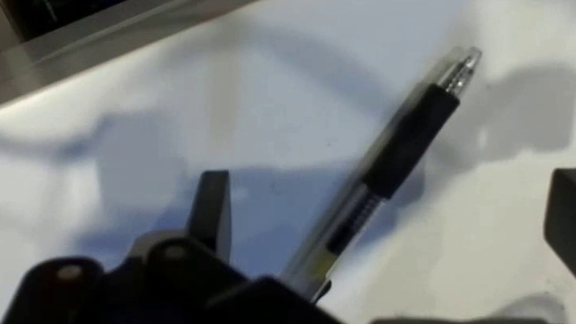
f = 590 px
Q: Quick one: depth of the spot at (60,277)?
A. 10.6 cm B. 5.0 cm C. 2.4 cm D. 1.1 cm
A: A. 10.6 cm
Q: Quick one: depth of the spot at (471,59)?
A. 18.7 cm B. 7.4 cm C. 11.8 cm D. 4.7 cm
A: A. 18.7 cm
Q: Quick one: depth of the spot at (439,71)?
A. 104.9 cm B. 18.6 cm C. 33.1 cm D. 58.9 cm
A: B. 18.6 cm
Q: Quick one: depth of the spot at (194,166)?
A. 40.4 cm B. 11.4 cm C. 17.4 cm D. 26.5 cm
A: C. 17.4 cm
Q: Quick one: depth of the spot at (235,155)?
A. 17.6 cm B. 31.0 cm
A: A. 17.6 cm
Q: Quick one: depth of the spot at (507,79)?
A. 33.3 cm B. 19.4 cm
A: B. 19.4 cm
